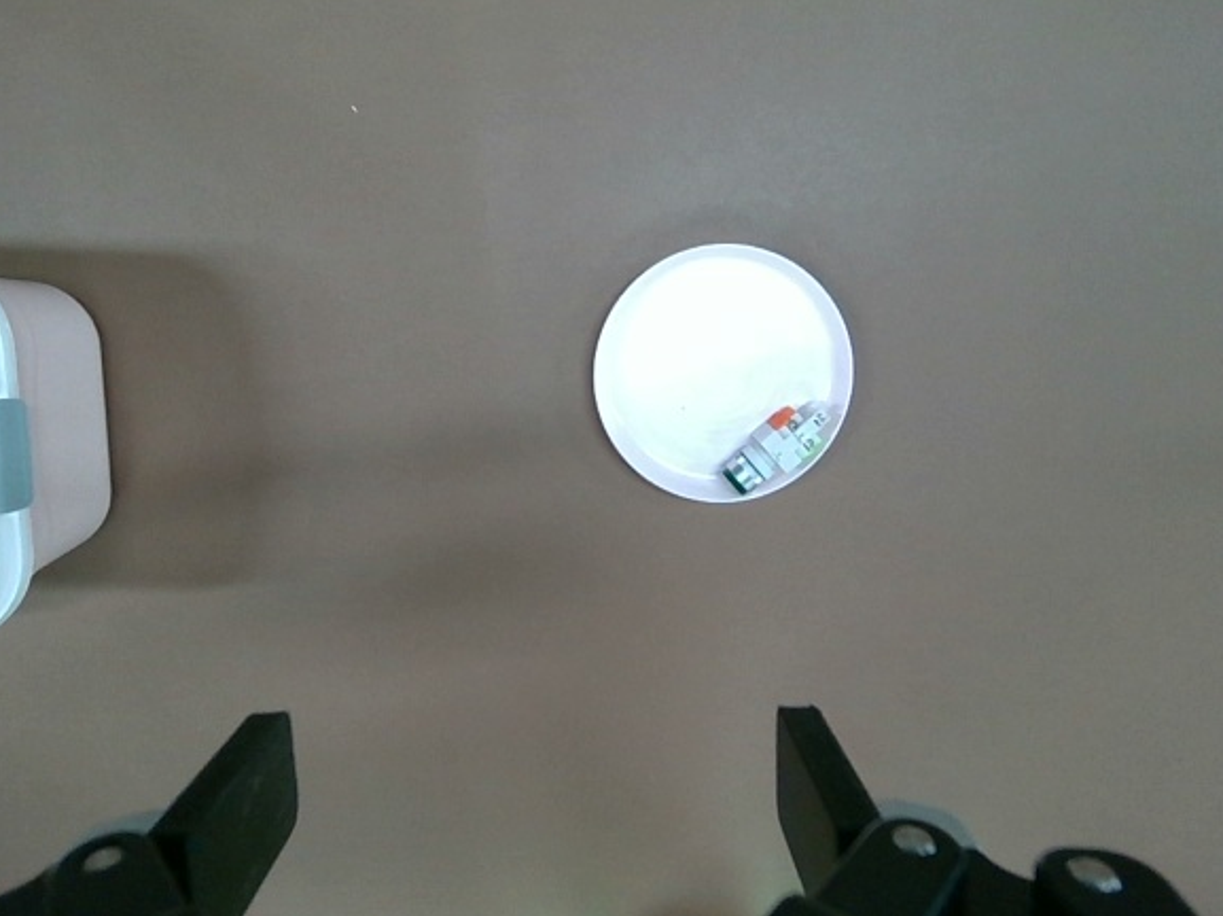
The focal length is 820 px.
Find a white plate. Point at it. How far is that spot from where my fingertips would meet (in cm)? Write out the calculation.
Where the fingertips would meet: pixel (535, 724), depth ≈ 16.4 cm
White plate: pixel (723, 336), depth ≈ 59.3 cm
Forward = object depth − fingertip depth = 59.3 − 16.4 = 42.9 cm
Right of the fingertips ≈ 10.7 cm
Down from the fingertips ≈ -12.4 cm
Total distance = √(forward² + right² + down²) = √(42.9² + 10.7² + (-12.4)²) = 45.9 cm
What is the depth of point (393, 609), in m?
0.63
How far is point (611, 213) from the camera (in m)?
0.58
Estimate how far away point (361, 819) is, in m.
0.66
